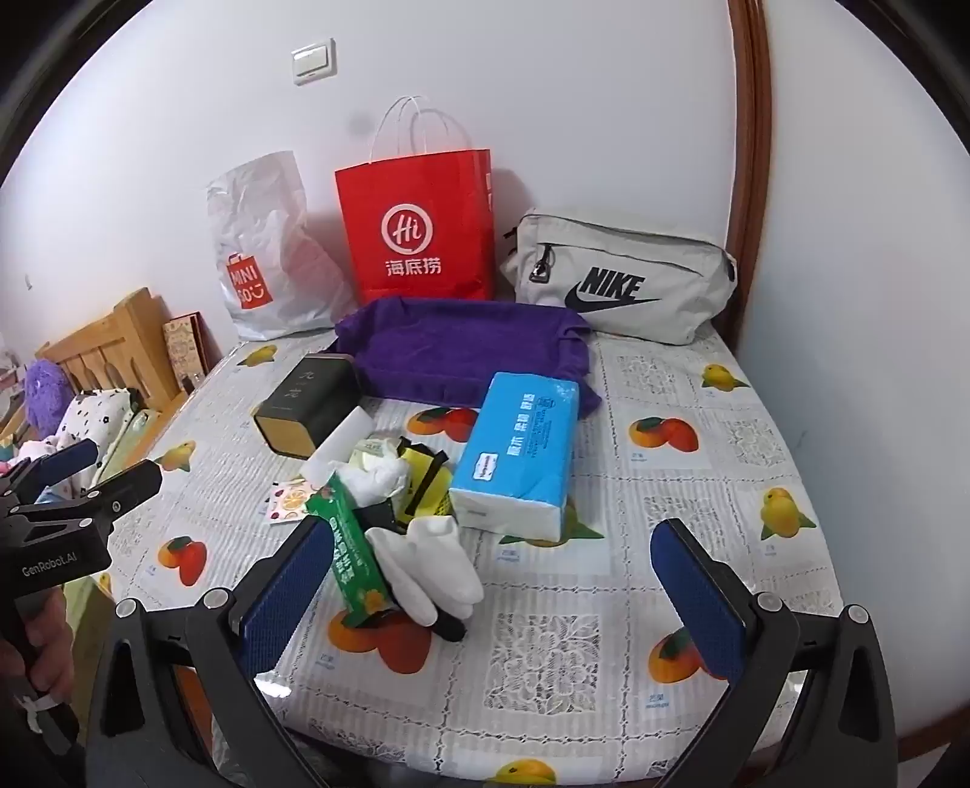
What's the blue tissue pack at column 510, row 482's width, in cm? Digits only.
8.7
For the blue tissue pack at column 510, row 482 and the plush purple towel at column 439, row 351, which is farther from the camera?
plush purple towel
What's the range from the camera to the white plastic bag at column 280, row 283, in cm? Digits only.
50.6
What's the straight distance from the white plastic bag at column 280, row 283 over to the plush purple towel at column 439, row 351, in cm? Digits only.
29.3
